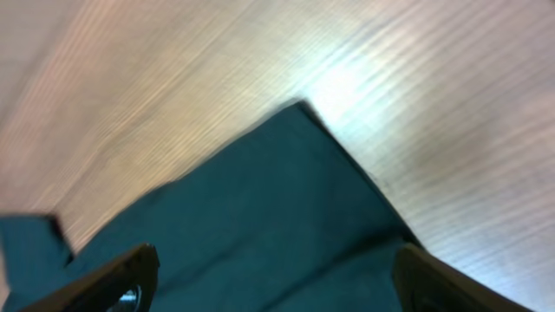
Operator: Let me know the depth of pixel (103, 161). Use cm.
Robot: 35.2 cm.
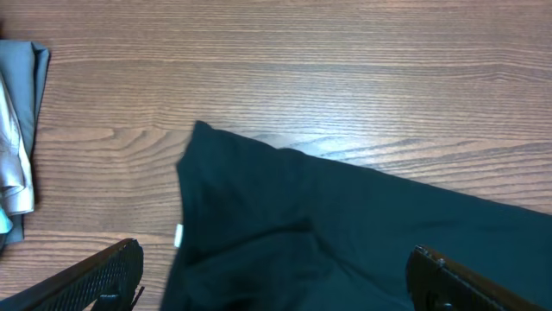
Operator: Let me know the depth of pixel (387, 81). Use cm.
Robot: 35.4 cm.
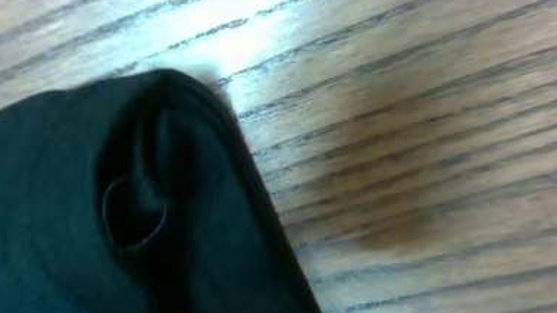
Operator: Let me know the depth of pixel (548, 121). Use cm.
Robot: 11.4 cm.
